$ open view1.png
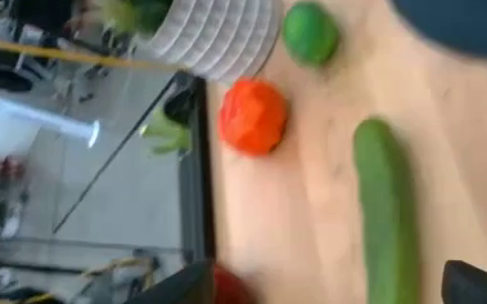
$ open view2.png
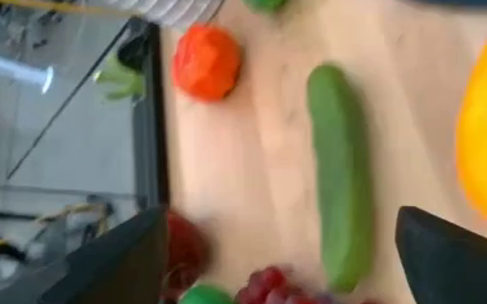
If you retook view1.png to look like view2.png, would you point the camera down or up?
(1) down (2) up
(1) down
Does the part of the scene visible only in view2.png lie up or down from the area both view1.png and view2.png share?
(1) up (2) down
(2) down
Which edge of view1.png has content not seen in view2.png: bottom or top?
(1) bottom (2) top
(2) top
